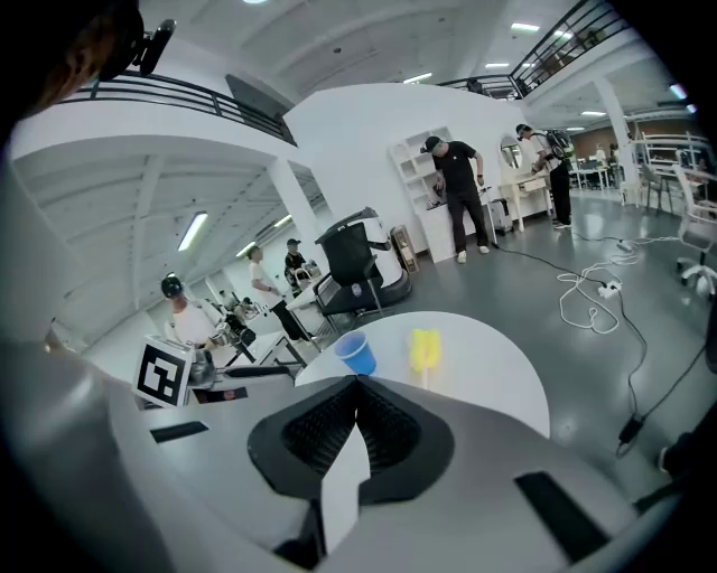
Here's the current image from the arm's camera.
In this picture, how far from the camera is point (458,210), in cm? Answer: 186.1 cm
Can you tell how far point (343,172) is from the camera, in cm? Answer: 247.9 cm
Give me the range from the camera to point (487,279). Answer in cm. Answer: 149.7 cm
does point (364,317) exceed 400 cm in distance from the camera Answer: nope
